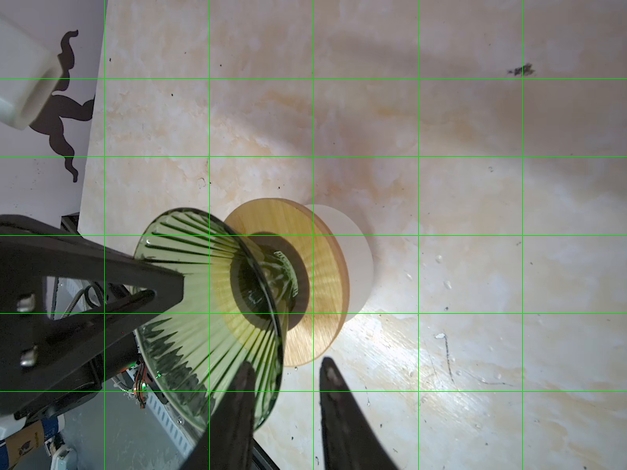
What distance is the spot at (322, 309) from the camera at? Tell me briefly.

Estimated at 151 millimeters.

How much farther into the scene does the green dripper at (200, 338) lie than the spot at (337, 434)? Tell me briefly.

Roughly 91 millimeters.

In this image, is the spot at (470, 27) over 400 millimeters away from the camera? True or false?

false

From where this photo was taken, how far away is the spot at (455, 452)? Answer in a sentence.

It's about 228 millimeters away.

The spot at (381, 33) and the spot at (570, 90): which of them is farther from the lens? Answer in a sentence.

The spot at (381, 33) is further.

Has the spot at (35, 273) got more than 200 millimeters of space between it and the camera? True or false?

false

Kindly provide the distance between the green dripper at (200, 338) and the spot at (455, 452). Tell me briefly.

Straight line: 217 millimeters.

